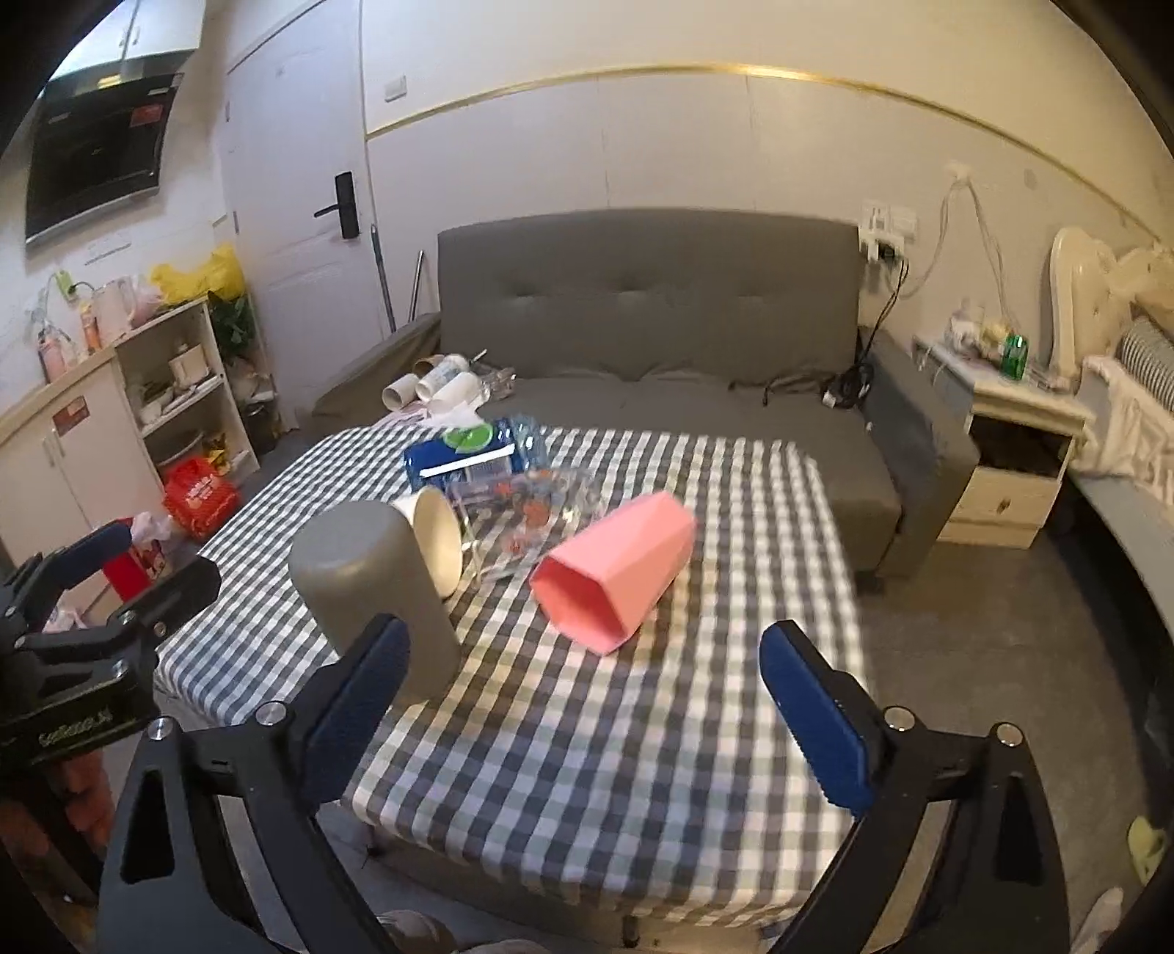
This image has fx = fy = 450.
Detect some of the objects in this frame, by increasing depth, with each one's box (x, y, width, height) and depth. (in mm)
gray cylindrical container: [288, 500, 173, 208]; 178 mm
clear plastic container: [448, 469, 154, 115]; 294 mm
white paper cup: [393, 487, 70, 112]; 296 mm
blue plastic package: [403, 416, 146, 75]; 338 mm
gray sofa: [305, 210, 673, 368]; 1039 mm
clear plastic container: [480, 368, 37, 33]; 1071 mm
white paper cup: [428, 371, 53, 44]; 1083 mm
white paper cup: [382, 374, 38, 37]; 1100 mm
white paper cup: [416, 354, 53, 49]; 1145 mm

